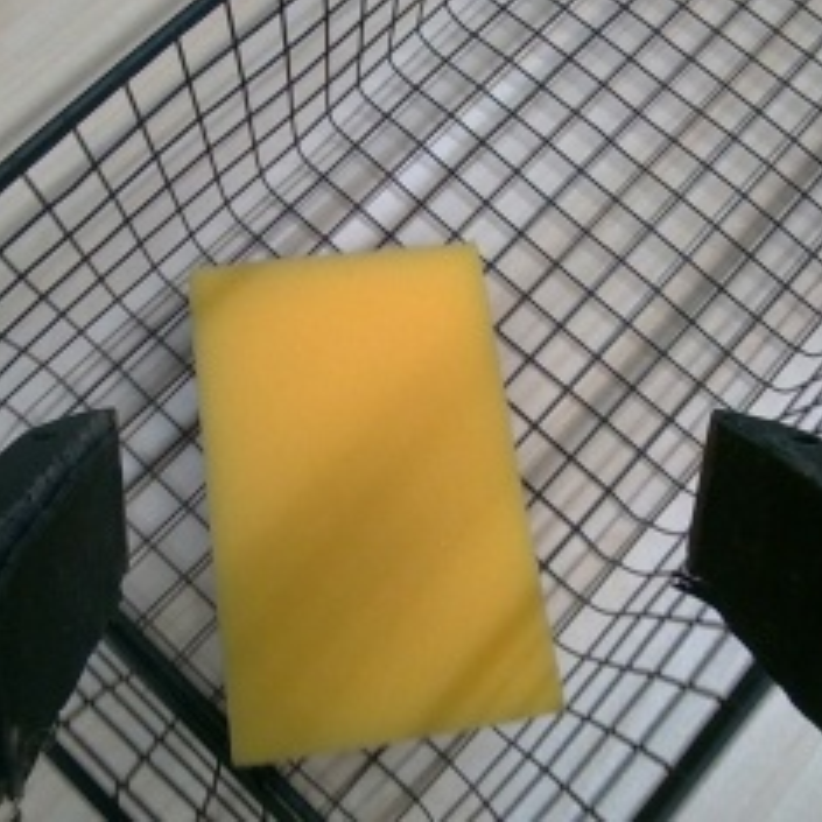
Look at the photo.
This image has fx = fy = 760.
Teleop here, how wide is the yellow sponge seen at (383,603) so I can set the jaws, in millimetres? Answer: 68 mm
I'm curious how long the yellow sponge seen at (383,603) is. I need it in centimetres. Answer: 10.4 cm
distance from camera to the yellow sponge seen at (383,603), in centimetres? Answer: 15.9 cm
